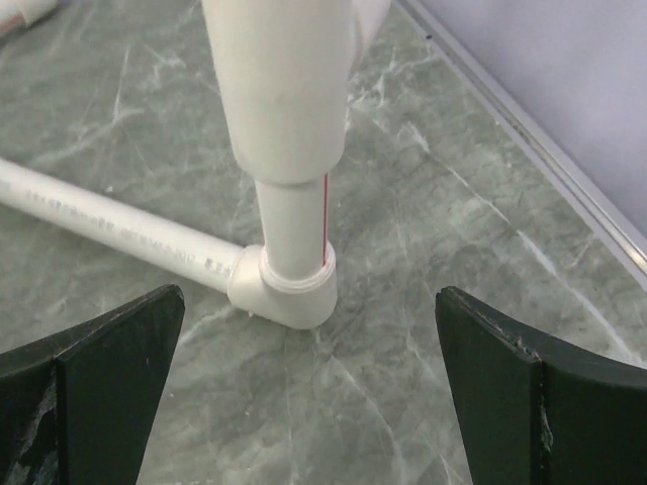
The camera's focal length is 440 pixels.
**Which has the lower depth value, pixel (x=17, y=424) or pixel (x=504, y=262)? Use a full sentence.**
Of pixel (x=17, y=424) and pixel (x=504, y=262), the lower depth value goes to pixel (x=17, y=424).

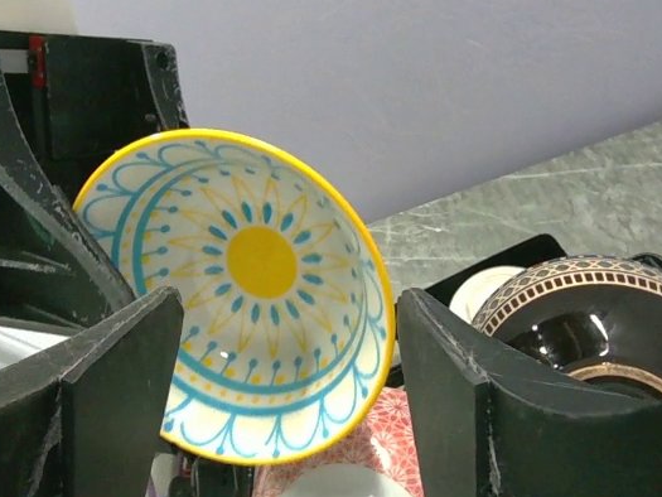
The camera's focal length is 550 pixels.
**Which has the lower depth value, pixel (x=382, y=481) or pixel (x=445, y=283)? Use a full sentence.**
Of pixel (x=382, y=481) and pixel (x=445, y=283), the lower depth value goes to pixel (x=382, y=481).

